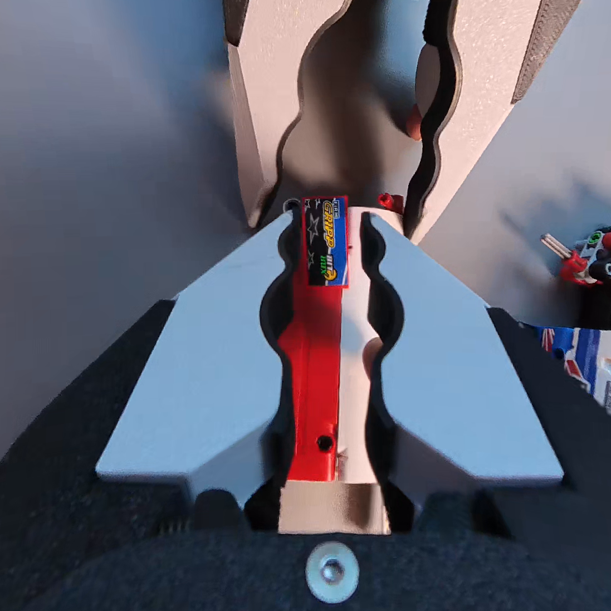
**How far into the scene is the surface at (x=380, y=201), counting from the camera? Tell me briefly.**
Maybe 16.7 centimetres.

**Looking at this photo, what's the depth of the red panel at (x=313, y=360)? Answer in a sentence.**
I'd say 15.6 centimetres.

**Is it more than 8.7 centimetres from the camera to the white panel at (x=353, y=360)?**
yes

**Quick one: depth of the surface at (x=376, y=42)? Tell me briefly.**
About 18.4 centimetres from the camera.

**Where along the depth axis is the surface at (x=199, y=381), counting from the camera? Answer in a sentence.**
Its depth is about 8.0 centimetres.

**Out of the surface at (x=455, y=476) and the surface at (x=482, y=102), which one is the farther away? Tell me briefly.**
the surface at (x=482, y=102)

**How far from the surface at (x=380, y=201) is the white panel at (x=353, y=360)? Answer in a sentence.**
My estimate is 6.0 centimetres.

**Compute the depth of the surface at (x=65, y=462) in camera coordinates. Answer in a sentence.**
The camera is 7.0 centimetres from the surface at (x=65, y=462).

